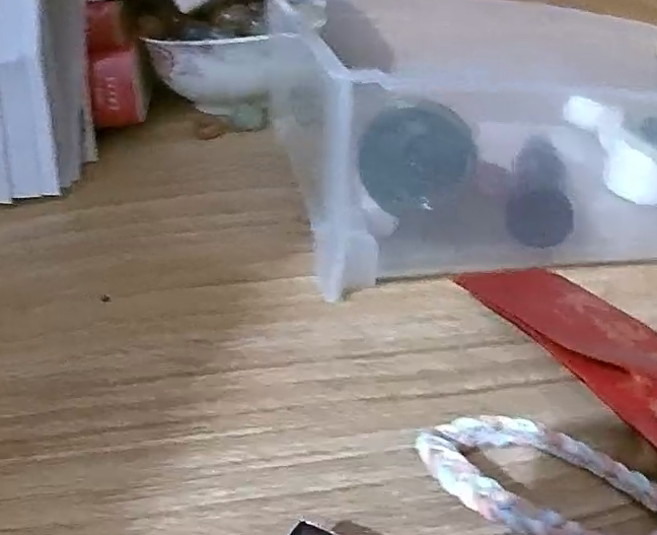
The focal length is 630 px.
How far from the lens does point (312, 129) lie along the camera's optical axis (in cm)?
20.7

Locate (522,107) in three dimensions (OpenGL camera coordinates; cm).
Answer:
(5.8, 5.1, -18.1)

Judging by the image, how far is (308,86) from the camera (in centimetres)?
20.5

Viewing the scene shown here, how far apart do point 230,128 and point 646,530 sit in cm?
28.2

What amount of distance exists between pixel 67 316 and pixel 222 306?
56 millimetres

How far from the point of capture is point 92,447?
0.16 metres

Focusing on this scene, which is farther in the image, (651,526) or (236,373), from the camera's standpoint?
(236,373)

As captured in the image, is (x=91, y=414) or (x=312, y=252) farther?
(x=312, y=252)

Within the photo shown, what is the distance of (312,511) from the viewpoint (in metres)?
0.14

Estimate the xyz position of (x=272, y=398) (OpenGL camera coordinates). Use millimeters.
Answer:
(-16, -36, -172)

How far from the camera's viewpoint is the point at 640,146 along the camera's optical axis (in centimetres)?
19.9

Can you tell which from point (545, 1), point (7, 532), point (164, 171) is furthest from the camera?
point (545, 1)

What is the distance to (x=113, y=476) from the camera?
0.486 feet

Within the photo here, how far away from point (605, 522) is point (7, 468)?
161 mm

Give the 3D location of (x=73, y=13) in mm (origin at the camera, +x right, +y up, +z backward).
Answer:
(-122, 128, -268)

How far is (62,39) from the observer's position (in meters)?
0.26

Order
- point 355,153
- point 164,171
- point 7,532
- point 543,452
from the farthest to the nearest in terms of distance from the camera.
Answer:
point 164,171 → point 355,153 → point 543,452 → point 7,532

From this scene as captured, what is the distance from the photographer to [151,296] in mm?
212

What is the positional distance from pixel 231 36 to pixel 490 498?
0.882 ft

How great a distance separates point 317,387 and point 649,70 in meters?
0.32

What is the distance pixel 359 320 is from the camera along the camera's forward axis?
0.661 feet

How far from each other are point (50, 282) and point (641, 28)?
13.74 inches

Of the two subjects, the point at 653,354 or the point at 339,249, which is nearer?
the point at 653,354
